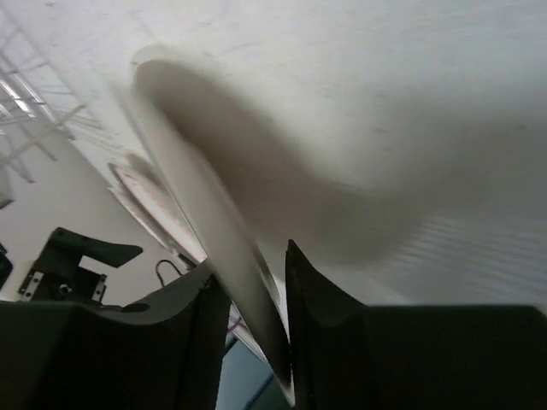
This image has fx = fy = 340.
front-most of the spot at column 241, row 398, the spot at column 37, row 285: the spot at column 37, row 285
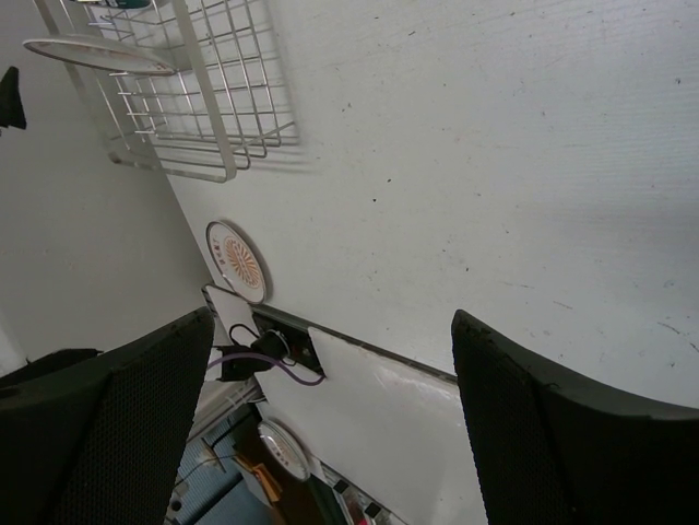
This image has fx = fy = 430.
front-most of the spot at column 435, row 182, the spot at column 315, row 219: the spot at column 435, row 182
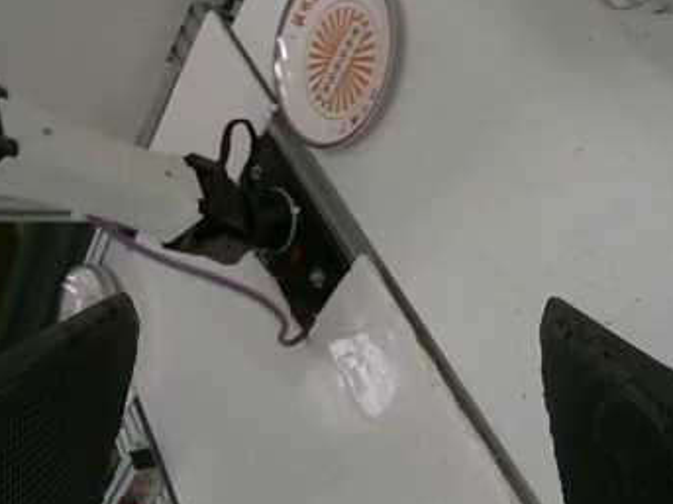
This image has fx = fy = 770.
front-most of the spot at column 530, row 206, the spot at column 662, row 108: the spot at column 662, row 108
